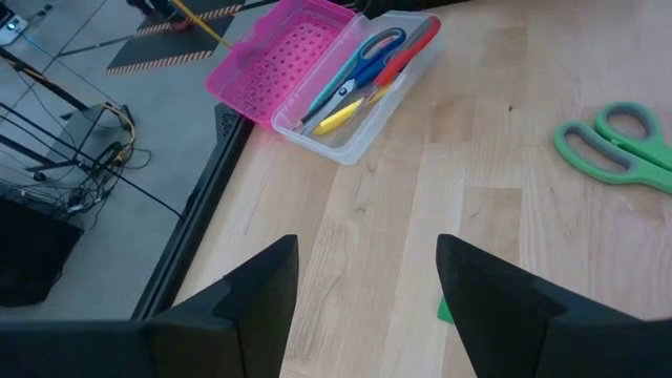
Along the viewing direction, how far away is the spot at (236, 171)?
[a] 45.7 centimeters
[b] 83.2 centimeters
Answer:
a
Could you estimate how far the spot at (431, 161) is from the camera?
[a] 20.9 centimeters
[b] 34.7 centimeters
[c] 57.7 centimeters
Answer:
b
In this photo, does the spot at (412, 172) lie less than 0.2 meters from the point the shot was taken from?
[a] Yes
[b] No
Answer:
b
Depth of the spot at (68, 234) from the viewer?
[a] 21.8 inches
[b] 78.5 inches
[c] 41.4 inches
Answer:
b
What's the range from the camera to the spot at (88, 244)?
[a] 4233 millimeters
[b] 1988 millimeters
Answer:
b
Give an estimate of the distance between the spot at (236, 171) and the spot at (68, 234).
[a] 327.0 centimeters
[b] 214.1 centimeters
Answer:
b
